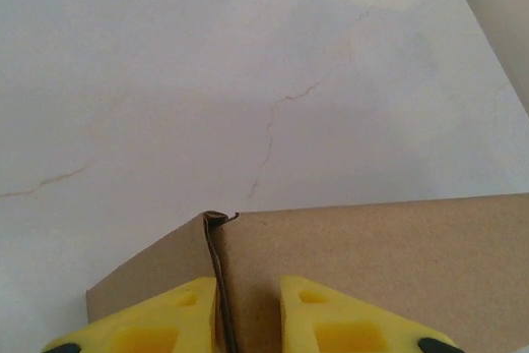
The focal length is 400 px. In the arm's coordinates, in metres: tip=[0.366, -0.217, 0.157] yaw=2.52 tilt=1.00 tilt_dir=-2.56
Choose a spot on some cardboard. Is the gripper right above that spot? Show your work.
Cardboard: at (471, 269)
Spot straight below the gripper: (247, 299)
Error right in the image ≈ 0.091 m
Error up in the image ≈ 0.014 m
Image right, in the arm's axes = (cos(yaw), sin(yaw)) = (cos(2.52), sin(2.52)) = (-0.813, 0.582)
Image up, in the arm's axes = (-sin(yaw), cos(yaw)) = (-0.582, -0.813)
Move = error right × image right + error up × image up = 0.091 × (-0.813, 0.582) + 0.014 × (-0.582, -0.813) = (-0.082, 0.042) m
Goal = tip + move = (0.366, -0.217) + (-0.082, 0.042) = (0.284, -0.175) m
Length of the move = √((-0.082)² + 0.042²) = 0.092 m
Lined up (within 0.02 m)? 0.092 ≥ 0.02, so no
